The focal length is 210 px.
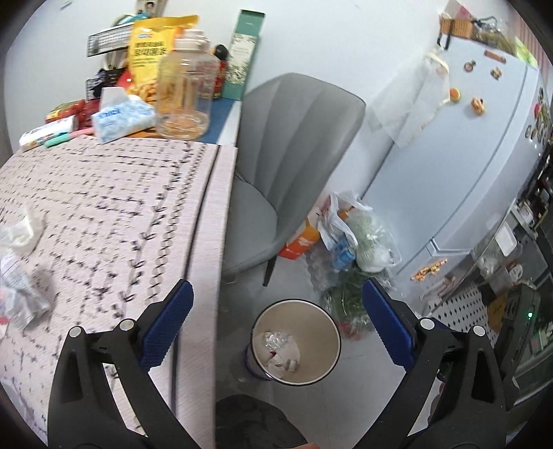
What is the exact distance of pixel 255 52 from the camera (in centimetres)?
60.4

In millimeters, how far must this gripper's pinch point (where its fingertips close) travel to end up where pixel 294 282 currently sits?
1002

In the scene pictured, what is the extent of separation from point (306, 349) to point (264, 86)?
0.94 m

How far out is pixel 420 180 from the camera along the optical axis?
72.9 cm

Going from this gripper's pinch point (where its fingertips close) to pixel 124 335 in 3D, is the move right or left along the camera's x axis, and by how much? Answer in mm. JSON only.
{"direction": "left", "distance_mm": 56}

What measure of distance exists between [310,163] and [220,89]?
41.2 centimetres

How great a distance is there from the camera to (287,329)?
667 mm

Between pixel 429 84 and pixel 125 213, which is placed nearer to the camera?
pixel 125 213

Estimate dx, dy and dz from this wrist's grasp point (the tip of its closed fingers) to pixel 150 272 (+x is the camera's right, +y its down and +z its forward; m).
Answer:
(-0.129, 0.018, 0.056)

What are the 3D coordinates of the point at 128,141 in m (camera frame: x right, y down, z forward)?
(-0.302, -0.164, 0.334)

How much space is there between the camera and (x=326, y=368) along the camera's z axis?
45.9cm

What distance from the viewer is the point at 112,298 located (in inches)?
5.95

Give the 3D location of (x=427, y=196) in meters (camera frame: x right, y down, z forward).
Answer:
(0.610, -0.102, 0.696)

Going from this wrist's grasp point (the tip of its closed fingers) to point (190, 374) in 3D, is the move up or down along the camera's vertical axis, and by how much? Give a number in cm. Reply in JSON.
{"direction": "down", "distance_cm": 9.3}

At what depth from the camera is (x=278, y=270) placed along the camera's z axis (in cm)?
111.1

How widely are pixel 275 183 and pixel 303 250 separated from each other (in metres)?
0.49

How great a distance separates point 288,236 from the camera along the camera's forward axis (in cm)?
64.6

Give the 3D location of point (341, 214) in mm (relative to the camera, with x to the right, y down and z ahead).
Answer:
(321, -33, 1014)

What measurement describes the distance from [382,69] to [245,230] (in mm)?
865

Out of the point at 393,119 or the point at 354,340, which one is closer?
the point at 393,119

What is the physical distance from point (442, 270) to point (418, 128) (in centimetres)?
71.6

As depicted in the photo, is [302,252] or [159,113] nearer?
[159,113]

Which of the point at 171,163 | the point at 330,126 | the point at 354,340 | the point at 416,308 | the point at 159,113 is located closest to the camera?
the point at 171,163

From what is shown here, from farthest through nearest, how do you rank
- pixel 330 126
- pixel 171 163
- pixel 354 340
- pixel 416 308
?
pixel 416 308 > pixel 354 340 > pixel 330 126 > pixel 171 163

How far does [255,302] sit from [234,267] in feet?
1.52

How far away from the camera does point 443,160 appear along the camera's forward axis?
1.983ft

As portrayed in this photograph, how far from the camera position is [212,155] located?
36.4 cm
